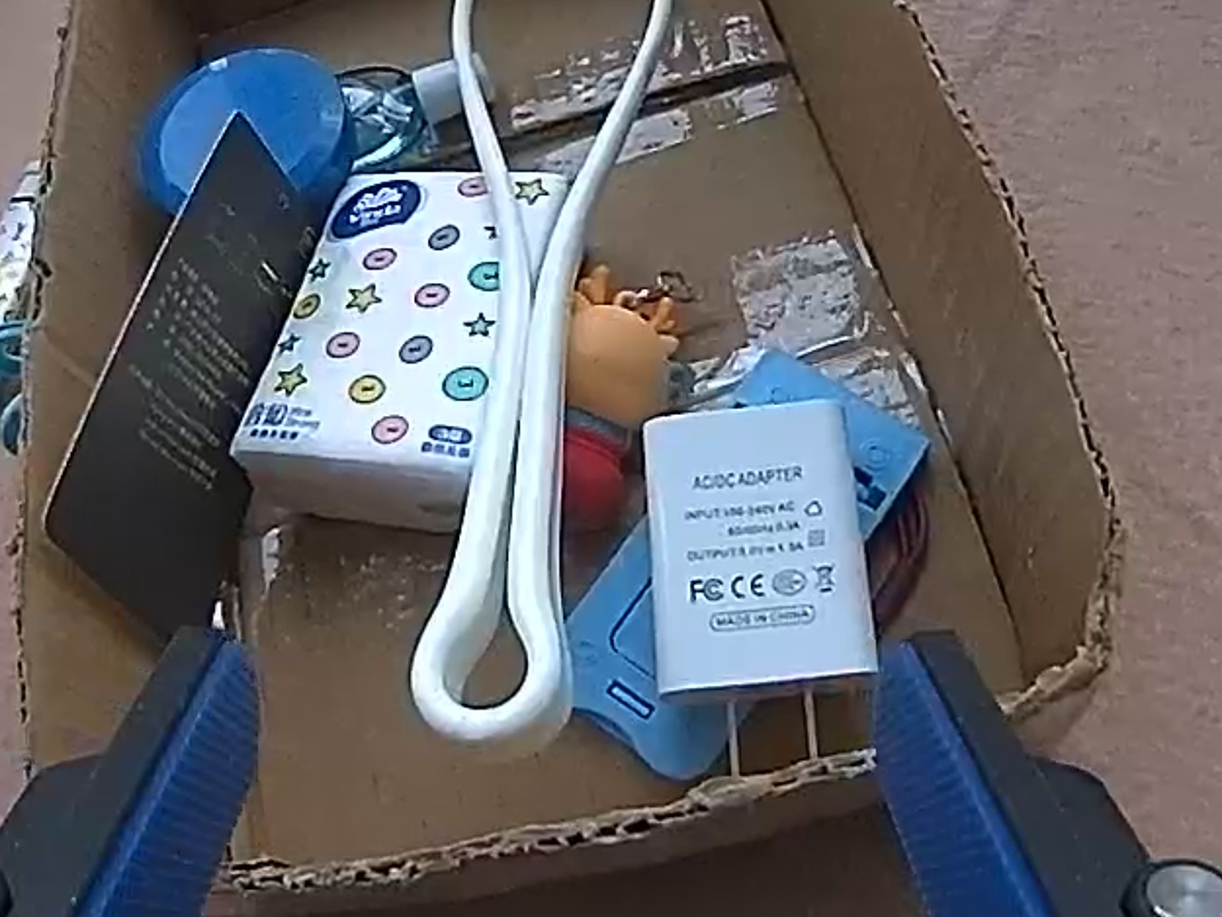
Q: Which side border of the image, right or left, has more space between it and the cardboard box @ (x=822, y=194)?
A: Left
Q: To blur out the part of the cardboard box @ (x=822, y=194) for privacy, which half of the image should I blur, right or left?
A: Right
